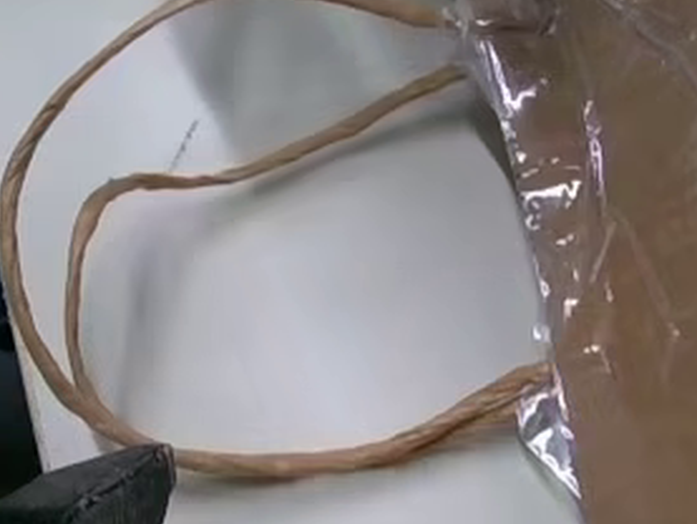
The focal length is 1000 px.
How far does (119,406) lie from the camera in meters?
0.172

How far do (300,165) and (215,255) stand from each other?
2.5cm

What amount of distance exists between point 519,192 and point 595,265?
0.021 metres

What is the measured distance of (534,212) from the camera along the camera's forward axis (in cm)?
16.8

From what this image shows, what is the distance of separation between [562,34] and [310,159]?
0.172 feet

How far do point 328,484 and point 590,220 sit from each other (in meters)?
0.061

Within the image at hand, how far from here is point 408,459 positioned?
159 millimetres

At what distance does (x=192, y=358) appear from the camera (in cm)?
17.5

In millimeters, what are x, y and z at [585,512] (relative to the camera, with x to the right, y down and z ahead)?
(35, 37, 142)

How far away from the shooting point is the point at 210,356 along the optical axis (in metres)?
0.175

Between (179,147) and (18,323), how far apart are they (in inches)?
1.87

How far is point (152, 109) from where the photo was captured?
0.684ft

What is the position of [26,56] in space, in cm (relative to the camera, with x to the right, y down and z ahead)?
(-6.9, -4.3, 22.0)

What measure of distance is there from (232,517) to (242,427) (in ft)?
0.052

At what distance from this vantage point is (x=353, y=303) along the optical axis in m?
0.178

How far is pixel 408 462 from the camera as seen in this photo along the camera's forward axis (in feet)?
0.522

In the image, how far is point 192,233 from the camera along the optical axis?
0.625 feet

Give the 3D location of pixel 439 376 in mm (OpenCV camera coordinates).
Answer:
(15, 20, 167)
